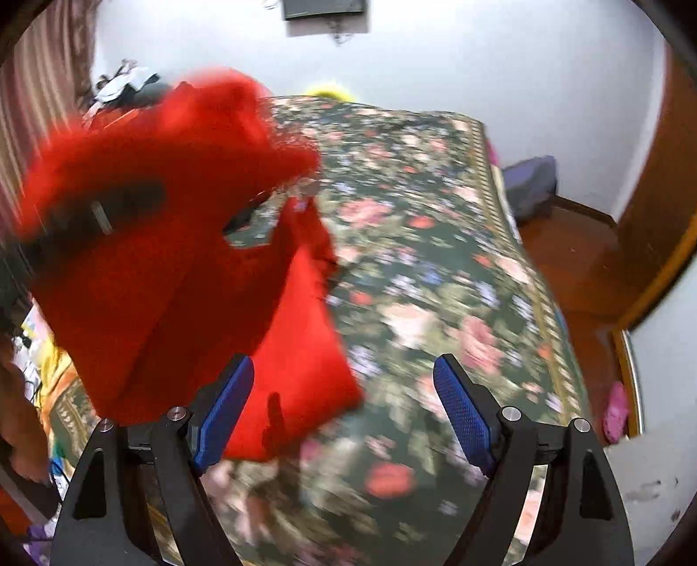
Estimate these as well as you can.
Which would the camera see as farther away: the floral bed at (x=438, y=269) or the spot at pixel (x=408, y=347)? the floral bed at (x=438, y=269)
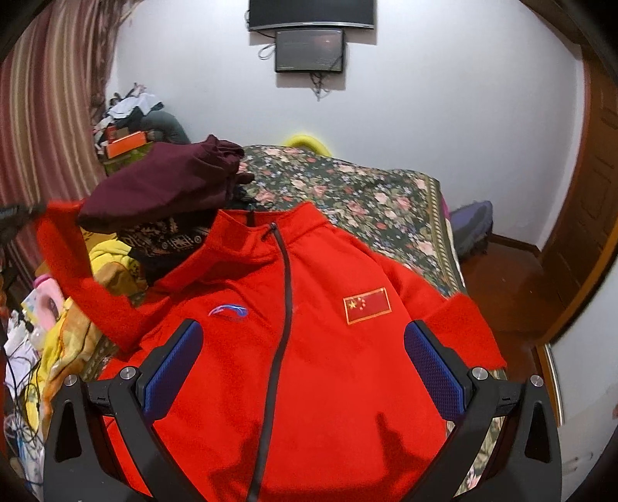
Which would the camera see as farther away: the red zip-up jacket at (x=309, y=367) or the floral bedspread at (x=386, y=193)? the floral bedspread
